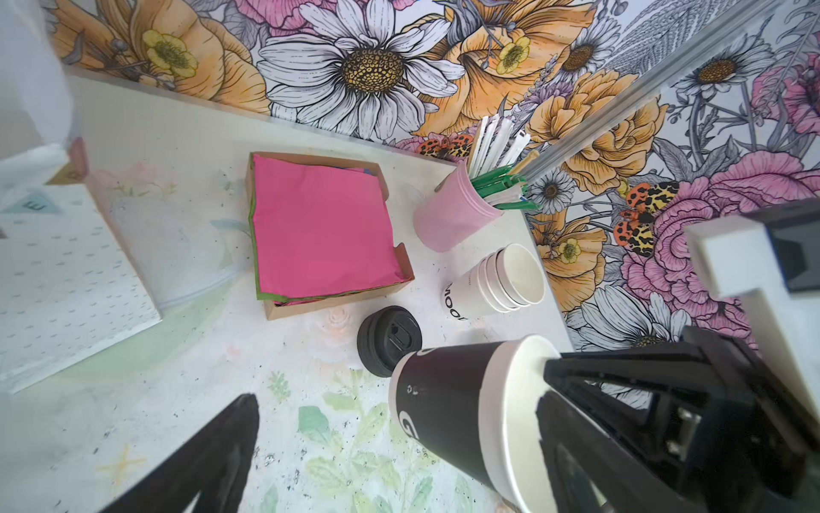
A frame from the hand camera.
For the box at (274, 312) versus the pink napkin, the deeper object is the pink napkin.
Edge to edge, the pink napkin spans 20 centimetres.
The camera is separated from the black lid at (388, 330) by 40 centimetres.
